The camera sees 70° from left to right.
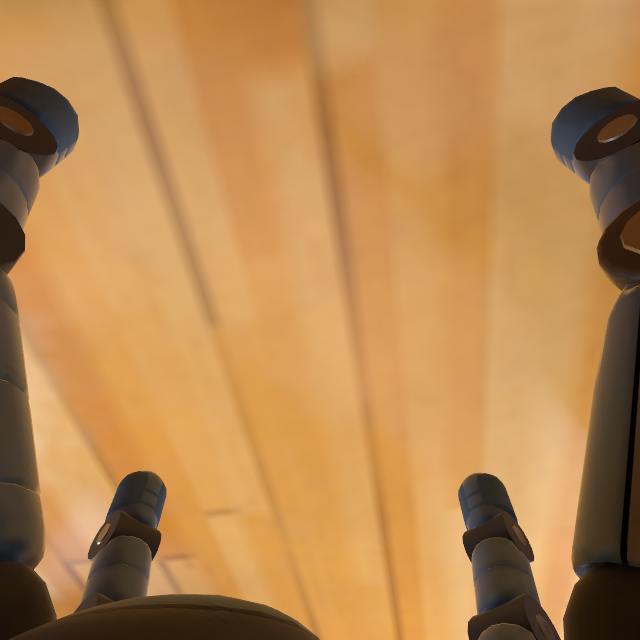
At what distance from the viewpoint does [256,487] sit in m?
0.680

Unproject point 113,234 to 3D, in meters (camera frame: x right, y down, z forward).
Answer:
(-0.216, -0.089, 0.475)

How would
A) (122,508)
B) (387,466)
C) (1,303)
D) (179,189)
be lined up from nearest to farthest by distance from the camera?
1. (1,303)
2. (122,508)
3. (179,189)
4. (387,466)

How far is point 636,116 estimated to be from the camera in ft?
0.333

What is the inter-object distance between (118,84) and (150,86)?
2.8 centimetres

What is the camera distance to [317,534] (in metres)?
0.739

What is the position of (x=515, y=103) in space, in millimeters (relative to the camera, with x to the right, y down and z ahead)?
(177, -196, 412)

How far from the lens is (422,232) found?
47.4 centimetres

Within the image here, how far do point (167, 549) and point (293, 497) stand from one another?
0.827ft

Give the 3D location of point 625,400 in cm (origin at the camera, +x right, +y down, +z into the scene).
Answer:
(4.1, 1.1, 6.0)

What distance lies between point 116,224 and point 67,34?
166mm

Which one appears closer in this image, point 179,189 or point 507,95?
point 507,95

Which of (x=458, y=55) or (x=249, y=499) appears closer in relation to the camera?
(x=458, y=55)

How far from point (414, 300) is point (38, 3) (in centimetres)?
43.7

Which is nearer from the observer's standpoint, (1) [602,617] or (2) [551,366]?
(1) [602,617]

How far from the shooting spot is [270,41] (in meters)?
0.386

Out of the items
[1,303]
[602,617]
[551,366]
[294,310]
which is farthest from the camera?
[551,366]

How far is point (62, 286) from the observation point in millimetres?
506

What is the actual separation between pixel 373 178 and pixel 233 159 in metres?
0.137

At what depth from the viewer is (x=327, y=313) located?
52.5cm

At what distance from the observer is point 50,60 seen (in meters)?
0.393

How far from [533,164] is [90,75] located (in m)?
0.415

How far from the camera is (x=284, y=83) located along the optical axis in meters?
0.403
